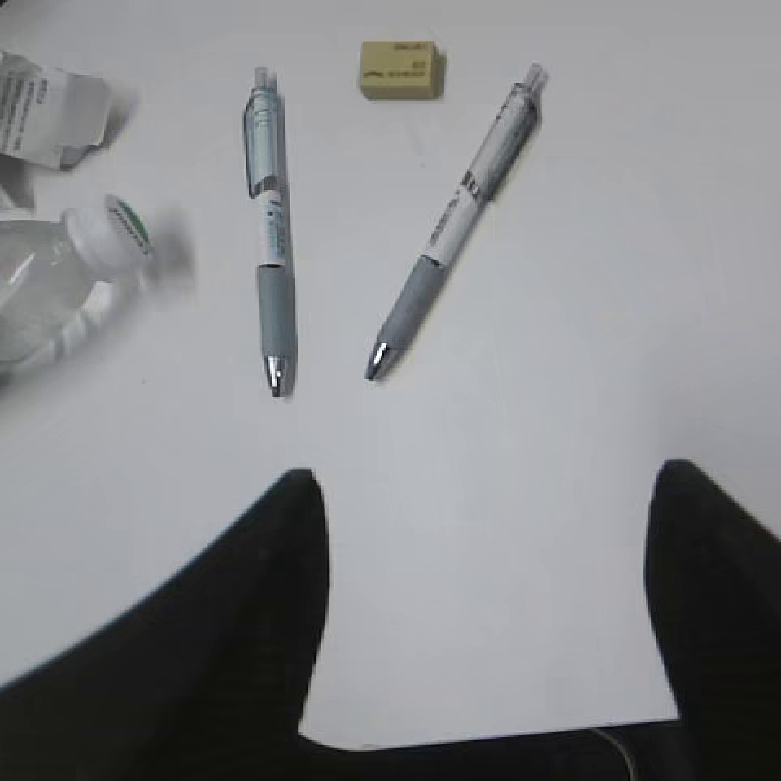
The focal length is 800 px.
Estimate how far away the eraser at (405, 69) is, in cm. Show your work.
True size ≈ 3.5 cm
Opposite edges: (360, 69), (443, 69)
Apparent size = 443 − 360 = 83 px
Distance = focal length × true size / apparent size = 800 × 3.5 / 83 = 33.7 cm
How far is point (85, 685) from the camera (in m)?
0.068
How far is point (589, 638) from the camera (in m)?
0.288
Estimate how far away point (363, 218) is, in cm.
33.6
